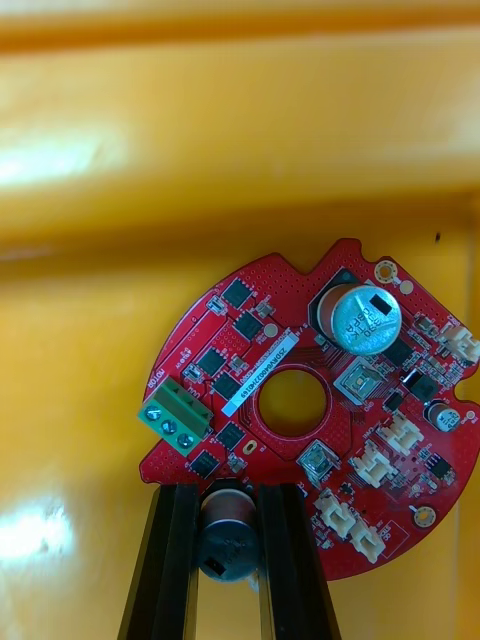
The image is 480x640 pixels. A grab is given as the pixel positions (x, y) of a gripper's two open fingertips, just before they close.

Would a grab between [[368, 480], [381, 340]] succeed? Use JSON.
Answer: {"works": false, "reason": "finger_hits_object"}

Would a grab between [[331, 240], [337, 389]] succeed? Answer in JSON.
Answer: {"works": true}

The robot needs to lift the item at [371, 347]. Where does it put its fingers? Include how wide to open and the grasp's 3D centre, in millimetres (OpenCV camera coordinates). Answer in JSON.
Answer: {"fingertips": [[329, 386], [370, 241]], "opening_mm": 39, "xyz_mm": [31, 1, 101]}

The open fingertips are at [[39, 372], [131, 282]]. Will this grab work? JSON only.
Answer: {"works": false, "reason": "misses"}

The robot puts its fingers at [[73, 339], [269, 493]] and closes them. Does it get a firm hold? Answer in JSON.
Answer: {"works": true}

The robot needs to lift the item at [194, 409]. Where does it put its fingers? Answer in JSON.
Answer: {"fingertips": [[135, 457], [222, 367]]}

